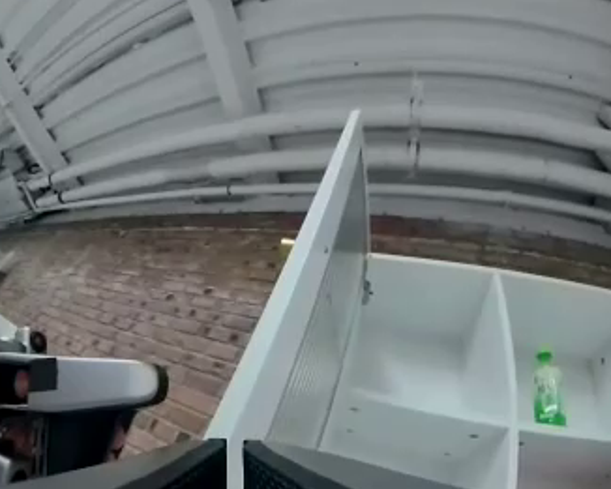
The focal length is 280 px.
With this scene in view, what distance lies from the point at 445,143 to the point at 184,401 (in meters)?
1.396

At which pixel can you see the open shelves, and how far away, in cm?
[450,364], 64.6 cm

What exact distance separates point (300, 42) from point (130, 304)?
142.1 cm

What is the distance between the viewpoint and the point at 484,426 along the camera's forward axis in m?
0.334

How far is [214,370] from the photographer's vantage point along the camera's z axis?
0.767 m

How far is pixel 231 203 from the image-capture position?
1.594 metres

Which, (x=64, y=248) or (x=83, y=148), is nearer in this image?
(x=64, y=248)

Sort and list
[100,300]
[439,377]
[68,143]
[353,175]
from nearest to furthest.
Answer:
[353,175], [439,377], [100,300], [68,143]

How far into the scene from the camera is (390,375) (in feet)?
2.110

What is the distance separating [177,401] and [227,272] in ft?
1.831

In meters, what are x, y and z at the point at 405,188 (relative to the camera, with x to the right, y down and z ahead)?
(0.408, -0.232, 1.182)

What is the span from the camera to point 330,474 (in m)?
0.069

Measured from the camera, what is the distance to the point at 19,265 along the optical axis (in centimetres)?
154.3

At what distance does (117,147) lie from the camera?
5.958ft

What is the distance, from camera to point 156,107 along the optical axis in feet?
5.156

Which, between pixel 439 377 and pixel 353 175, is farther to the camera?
pixel 439 377

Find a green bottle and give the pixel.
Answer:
(548,386)

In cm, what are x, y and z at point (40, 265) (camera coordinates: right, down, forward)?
(-184.6, 6.4, 146.1)

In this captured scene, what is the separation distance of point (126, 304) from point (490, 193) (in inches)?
61.40
